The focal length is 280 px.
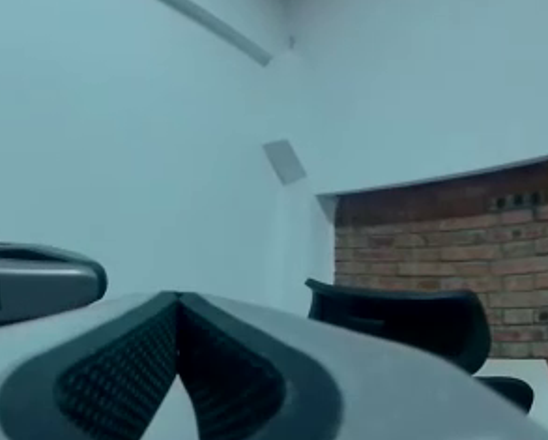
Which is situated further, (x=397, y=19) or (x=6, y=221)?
(x=397, y=19)

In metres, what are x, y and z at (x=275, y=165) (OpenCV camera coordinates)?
(0.016, -0.277, 1.482)

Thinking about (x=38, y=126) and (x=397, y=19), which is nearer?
(x=38, y=126)

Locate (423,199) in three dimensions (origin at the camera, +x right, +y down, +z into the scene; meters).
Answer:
(0.683, -0.070, 1.313)

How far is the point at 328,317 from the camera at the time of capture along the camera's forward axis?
601mm

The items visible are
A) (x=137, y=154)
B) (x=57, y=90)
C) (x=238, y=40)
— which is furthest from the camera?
(x=238, y=40)

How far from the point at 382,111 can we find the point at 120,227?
1251 millimetres

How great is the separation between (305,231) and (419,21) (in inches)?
46.55

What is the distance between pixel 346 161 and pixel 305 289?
63.2 centimetres

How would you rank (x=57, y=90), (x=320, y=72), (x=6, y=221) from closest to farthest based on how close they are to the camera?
(x=6, y=221) < (x=57, y=90) < (x=320, y=72)

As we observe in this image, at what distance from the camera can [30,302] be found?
121mm

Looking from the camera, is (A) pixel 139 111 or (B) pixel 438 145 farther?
(B) pixel 438 145

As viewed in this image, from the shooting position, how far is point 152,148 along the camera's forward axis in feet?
3.07

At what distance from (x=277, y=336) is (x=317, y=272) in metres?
1.41

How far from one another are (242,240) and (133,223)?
52.8 centimetres

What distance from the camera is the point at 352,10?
4.623 ft

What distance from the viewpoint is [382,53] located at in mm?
1316

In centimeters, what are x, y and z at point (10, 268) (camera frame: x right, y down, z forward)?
(-13.9, 3.6, 11.5)

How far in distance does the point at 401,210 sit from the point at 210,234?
2.901ft

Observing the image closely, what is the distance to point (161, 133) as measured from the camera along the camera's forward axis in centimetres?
96.8

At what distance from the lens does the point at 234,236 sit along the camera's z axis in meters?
1.26

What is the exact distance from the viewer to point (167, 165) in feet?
3.24

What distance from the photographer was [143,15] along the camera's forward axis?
883 mm
